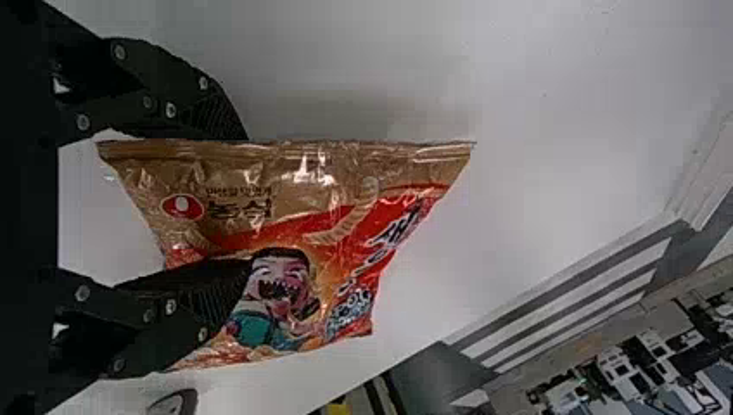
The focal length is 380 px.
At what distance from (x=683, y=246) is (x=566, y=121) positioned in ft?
15.54

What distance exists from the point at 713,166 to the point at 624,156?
0.14 meters

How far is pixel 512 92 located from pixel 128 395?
0.43 meters

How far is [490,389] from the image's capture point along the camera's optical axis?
582.5 centimetres

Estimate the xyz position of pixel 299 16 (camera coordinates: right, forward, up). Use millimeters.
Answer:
(-35, 179, 91)

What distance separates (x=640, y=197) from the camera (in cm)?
45.8

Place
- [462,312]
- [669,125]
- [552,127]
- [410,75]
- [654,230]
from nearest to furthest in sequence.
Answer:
[410,75]
[552,127]
[669,125]
[462,312]
[654,230]

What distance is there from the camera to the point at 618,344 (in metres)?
7.56

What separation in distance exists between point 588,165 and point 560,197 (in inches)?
1.74

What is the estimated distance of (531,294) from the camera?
3200mm

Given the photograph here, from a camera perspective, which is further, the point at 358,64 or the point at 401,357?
the point at 401,357

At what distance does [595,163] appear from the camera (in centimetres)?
35.4

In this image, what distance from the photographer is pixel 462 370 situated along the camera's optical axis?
4518 millimetres

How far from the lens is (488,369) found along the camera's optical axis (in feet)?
16.62

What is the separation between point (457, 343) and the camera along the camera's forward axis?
3.52 meters

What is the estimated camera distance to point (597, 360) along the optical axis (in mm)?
7730

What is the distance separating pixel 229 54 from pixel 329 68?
5.1cm

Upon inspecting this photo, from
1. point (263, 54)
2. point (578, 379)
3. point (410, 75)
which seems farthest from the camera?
point (578, 379)

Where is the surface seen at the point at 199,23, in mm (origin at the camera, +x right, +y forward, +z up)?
(-78, 169, 83)

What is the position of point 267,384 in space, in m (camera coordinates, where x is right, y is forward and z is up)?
(-0.132, 0.467, -0.224)

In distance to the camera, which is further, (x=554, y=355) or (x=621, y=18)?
(x=554, y=355)

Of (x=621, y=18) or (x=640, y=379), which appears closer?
(x=621, y=18)

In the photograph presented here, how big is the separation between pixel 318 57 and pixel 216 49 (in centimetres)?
5.0
